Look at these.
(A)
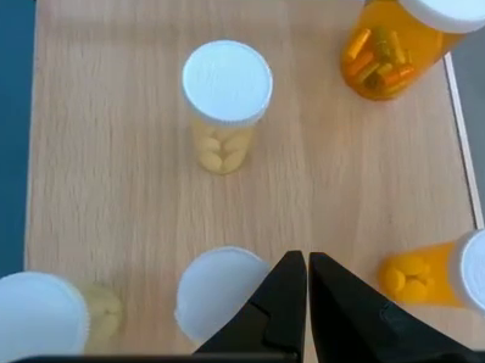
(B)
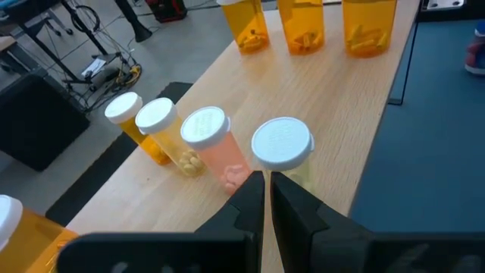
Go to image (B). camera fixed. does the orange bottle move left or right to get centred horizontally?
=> right
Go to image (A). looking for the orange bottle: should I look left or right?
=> right
